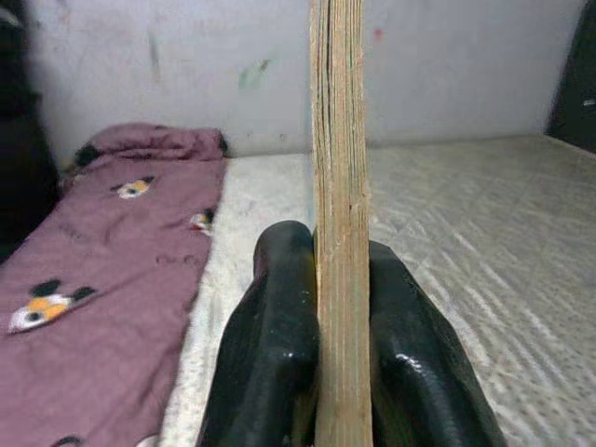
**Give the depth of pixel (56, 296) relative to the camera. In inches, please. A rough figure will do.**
28 in.

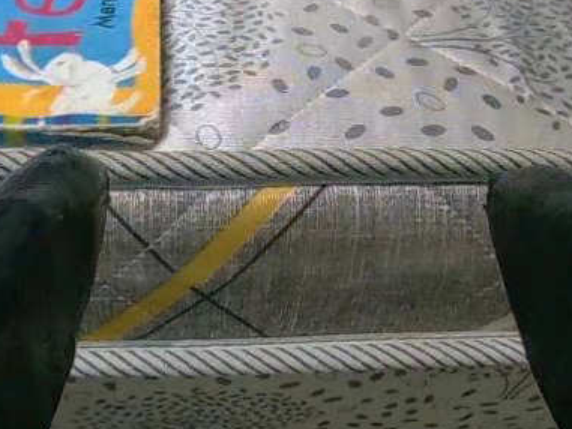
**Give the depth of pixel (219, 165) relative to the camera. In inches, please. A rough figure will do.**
8 in.

